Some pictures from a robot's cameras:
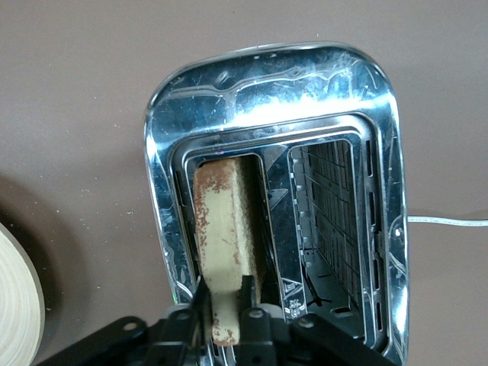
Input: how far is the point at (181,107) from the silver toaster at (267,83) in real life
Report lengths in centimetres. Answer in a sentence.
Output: The 3D distance between the silver toaster at (267,83) and the point at (181,107) comes to 4.8 centimeters.
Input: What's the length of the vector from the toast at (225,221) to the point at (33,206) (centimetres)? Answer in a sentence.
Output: The toast at (225,221) and the point at (33,206) sit about 31.5 centimeters from each other.
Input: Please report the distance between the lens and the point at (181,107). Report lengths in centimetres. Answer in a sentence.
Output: The estimated depth of the point at (181,107) from the camera is 15.8 centimeters.
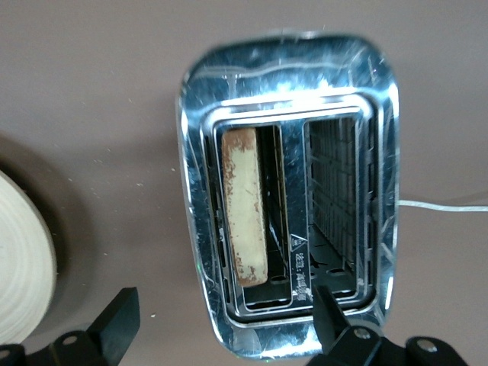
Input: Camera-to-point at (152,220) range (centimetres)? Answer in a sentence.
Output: The distance between the lens and the point at (152,220) is 39.0 centimeters.
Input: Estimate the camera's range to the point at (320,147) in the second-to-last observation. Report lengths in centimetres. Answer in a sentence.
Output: The distance from the camera to the point at (320,147) in the second-to-last observation comes out to 25.1 centimeters.
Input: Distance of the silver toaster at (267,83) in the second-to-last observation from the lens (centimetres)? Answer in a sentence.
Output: The silver toaster at (267,83) in the second-to-last observation lies at roughly 15.5 centimeters from the camera.
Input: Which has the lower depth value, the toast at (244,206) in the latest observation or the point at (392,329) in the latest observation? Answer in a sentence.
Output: In the depth comparison of the toast at (244,206) in the latest observation and the point at (392,329) in the latest observation, the closer one is the toast at (244,206) in the latest observation.
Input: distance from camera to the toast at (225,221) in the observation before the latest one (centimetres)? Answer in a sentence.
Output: The toast at (225,221) in the observation before the latest one is at a depth of 15.1 centimeters.
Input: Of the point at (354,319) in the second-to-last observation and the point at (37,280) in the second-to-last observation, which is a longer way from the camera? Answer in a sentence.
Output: Of the point at (354,319) in the second-to-last observation and the point at (37,280) in the second-to-last observation, the one sitting further away is the point at (37,280) in the second-to-last observation.
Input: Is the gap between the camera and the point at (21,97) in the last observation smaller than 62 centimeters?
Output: Yes
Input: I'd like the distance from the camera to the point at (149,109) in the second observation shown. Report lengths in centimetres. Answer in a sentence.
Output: Measured from the camera, the point at (149,109) in the second observation shown is 35.7 centimeters away.
